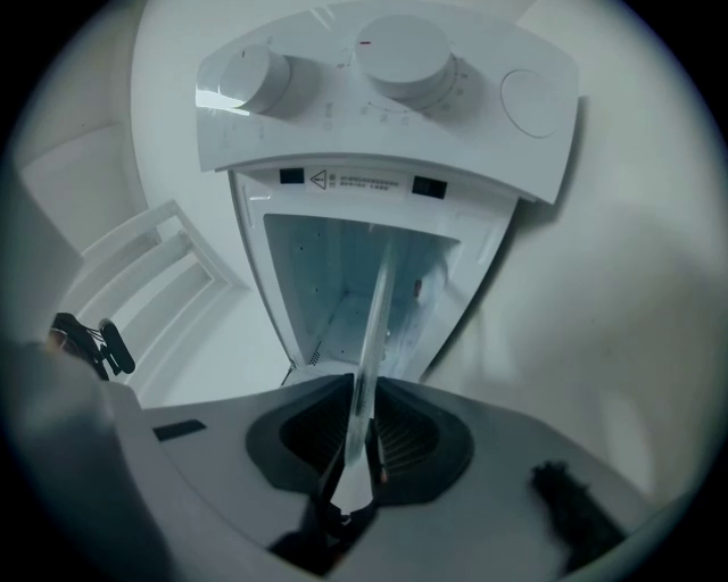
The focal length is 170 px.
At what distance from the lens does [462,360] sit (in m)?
0.210

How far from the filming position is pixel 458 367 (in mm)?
215

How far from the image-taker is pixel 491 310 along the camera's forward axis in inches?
6.63

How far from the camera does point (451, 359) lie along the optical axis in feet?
0.805

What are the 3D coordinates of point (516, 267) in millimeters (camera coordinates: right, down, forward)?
(149, -20, 134)

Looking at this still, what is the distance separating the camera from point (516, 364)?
109 millimetres

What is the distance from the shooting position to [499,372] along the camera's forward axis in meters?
0.128

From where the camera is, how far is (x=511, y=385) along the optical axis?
4.22 inches

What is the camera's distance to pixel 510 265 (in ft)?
0.477

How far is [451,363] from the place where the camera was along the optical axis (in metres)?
0.242
